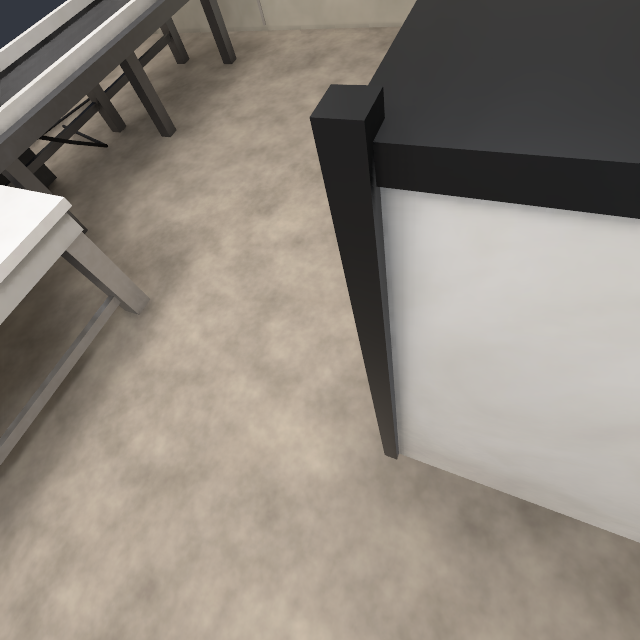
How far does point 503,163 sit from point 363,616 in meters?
1.59

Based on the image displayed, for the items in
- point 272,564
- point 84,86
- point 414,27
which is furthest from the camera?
point 84,86

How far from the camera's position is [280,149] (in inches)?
113.98

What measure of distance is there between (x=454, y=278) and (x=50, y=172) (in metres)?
3.90

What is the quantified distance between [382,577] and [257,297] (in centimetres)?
146.7

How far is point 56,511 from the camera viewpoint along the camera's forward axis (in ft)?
5.84

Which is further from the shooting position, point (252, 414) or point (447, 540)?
point (252, 414)

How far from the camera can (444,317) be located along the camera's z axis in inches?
21.88

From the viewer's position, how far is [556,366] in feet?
1.81

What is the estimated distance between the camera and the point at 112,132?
3527 millimetres

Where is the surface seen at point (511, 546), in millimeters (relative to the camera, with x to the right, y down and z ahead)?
(697, 824, 1386)

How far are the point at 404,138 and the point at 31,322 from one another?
286.9 centimetres

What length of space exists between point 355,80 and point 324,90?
27.1 centimetres

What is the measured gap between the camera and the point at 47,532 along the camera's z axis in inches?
68.36

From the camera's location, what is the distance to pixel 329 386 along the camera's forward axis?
183.8 centimetres

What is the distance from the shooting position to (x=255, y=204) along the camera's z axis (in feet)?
8.61

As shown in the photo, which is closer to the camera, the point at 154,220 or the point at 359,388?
the point at 359,388

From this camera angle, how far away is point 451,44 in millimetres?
401

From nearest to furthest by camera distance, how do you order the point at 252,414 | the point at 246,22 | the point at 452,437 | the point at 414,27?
the point at 414,27 → the point at 452,437 → the point at 252,414 → the point at 246,22

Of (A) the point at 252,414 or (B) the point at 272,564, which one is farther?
(A) the point at 252,414

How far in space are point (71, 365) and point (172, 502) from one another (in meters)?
0.94

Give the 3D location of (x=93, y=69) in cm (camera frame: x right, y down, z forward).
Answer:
(-146.9, -162.5, 247.2)

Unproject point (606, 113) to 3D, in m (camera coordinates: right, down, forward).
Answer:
(0.229, -0.165, 0.305)
